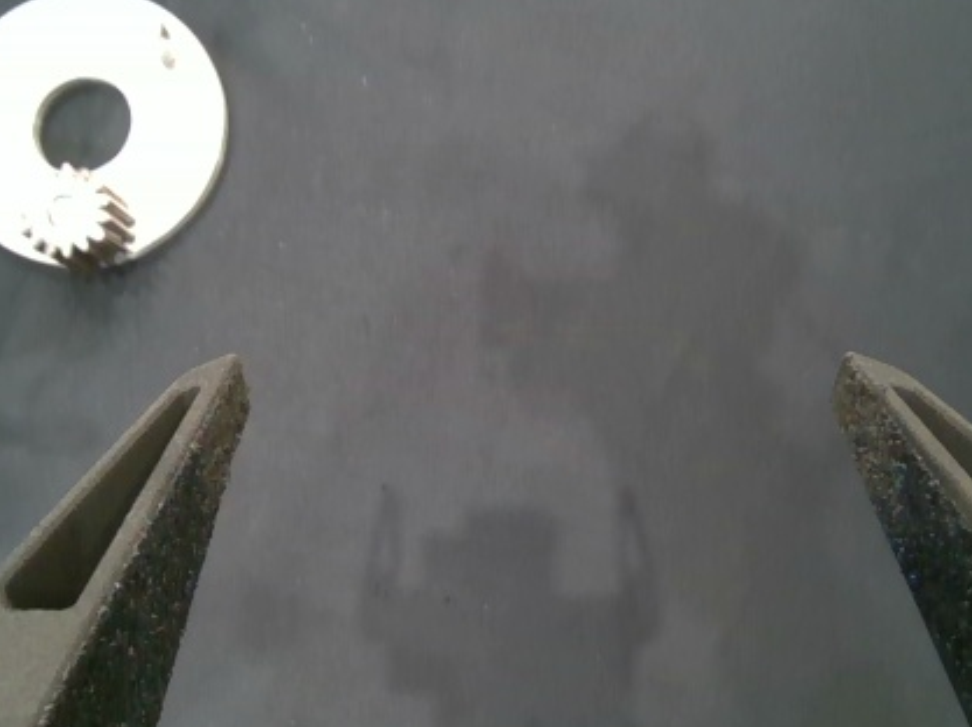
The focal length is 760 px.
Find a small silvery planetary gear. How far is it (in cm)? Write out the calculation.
Position in the image: (78, 227)
Edges: (57, 259), (107, 189)
Size in the image = √((107 − 57)² + (259 − 189)²) = 86 px
Physical size ≈ 3.9 cm
Depth = focal length × physical size / size in the image = 760 × 3.9 / 86 = 34.5 cm
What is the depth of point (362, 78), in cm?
36.5
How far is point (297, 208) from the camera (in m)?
0.360
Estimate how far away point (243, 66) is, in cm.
36.9
